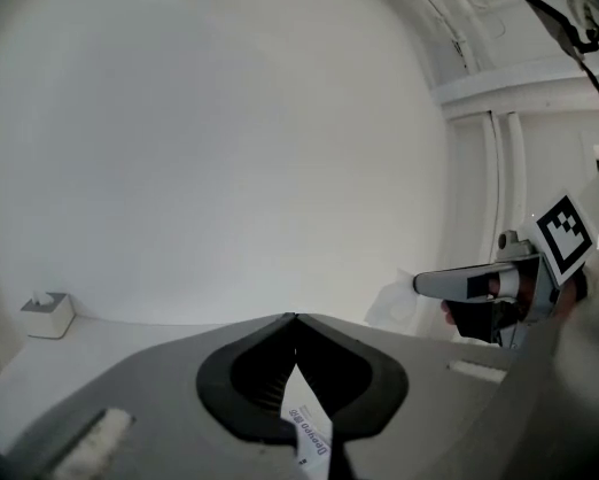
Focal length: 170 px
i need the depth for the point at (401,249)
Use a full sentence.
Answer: The z-distance from the camera to the point at (401,249) is 0.795 metres.
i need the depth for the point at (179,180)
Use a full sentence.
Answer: The z-distance from the camera to the point at (179,180) is 0.347 metres.
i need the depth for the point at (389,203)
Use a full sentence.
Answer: The z-distance from the camera to the point at (389,203) is 0.694 metres.
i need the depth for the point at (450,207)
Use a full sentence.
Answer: The z-distance from the camera to the point at (450,207) is 1.070 metres.
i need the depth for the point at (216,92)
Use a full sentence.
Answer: The z-distance from the camera to the point at (216,92) is 0.334 metres.
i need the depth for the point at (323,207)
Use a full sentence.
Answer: The z-distance from the camera to the point at (323,207) is 0.541 metres.
